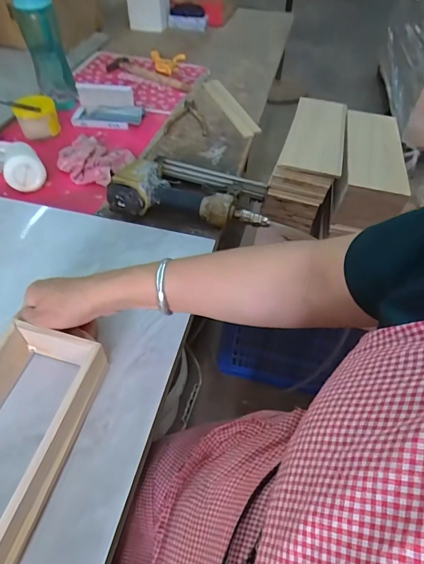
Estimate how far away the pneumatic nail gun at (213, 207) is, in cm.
61.9
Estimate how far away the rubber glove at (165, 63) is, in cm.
101.1
